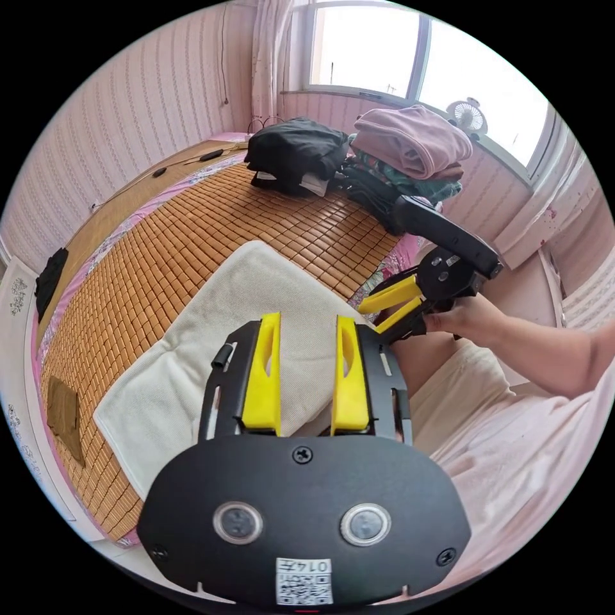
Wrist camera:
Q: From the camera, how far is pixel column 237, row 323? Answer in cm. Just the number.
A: 31.7
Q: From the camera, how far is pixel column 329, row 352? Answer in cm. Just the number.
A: 29.5
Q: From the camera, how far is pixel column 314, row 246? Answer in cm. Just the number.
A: 48.7
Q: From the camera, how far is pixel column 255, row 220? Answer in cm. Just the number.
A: 53.3
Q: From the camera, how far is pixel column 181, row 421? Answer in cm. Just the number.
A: 24.7
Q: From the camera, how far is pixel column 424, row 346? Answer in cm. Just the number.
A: 30.3
